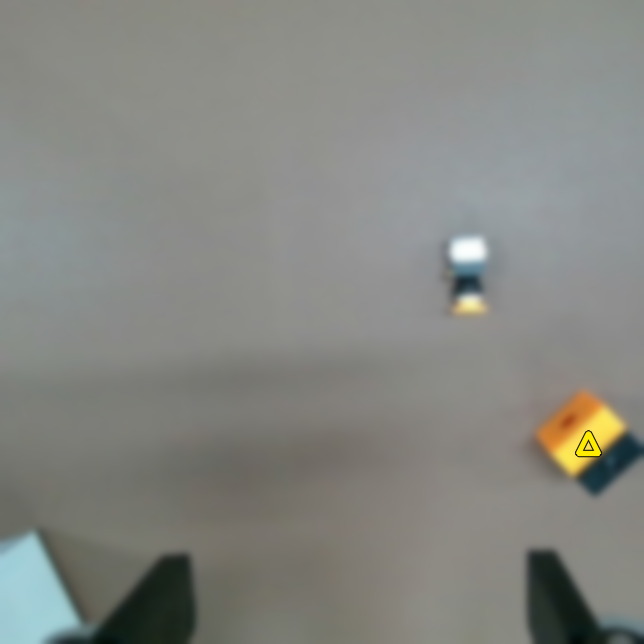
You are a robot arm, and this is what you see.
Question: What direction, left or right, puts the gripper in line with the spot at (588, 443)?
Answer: Right

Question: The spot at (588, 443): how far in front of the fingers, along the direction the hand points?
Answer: About 0.388 m

